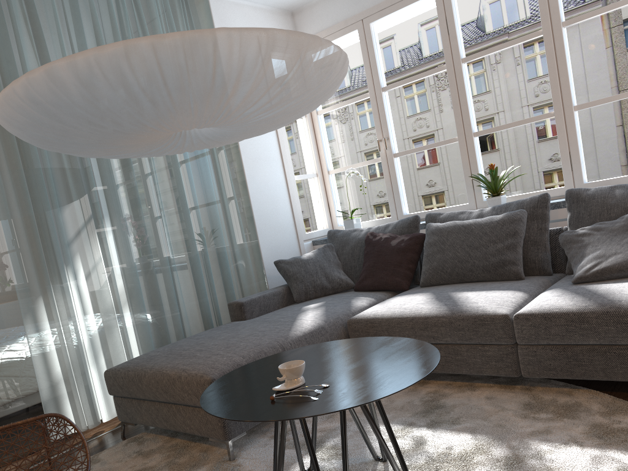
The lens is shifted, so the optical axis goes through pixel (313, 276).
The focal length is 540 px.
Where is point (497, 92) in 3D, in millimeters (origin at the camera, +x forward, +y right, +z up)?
(56640, 19183, 19215)

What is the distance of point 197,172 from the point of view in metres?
3.85

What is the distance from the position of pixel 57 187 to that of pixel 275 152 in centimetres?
186

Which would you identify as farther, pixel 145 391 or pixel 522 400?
pixel 145 391

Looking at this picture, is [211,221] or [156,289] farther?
[211,221]

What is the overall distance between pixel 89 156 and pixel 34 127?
514 millimetres

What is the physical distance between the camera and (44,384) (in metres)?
2.96

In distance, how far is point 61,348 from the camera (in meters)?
3.04

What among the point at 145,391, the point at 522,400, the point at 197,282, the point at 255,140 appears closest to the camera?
the point at 522,400

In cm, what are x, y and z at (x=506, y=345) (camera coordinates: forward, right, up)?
(253, 90, -32)

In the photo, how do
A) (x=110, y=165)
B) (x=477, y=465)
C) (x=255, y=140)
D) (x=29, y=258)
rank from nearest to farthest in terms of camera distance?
(x=477, y=465) < (x=29, y=258) < (x=110, y=165) < (x=255, y=140)

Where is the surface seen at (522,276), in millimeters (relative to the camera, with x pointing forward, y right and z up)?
(3051, 1171, 0)

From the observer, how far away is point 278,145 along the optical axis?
450 cm

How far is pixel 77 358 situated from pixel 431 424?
2.01 m

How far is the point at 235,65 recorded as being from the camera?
178 centimetres

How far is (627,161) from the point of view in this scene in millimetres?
50077

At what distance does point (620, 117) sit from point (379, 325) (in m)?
56.5

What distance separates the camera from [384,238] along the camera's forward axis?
12.3 feet

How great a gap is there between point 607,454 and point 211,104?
1.85m

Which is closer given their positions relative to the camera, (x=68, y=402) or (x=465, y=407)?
(x=465, y=407)

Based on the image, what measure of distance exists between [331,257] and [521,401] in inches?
74.7

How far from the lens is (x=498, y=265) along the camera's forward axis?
312 cm

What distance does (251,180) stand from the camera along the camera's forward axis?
424 centimetres
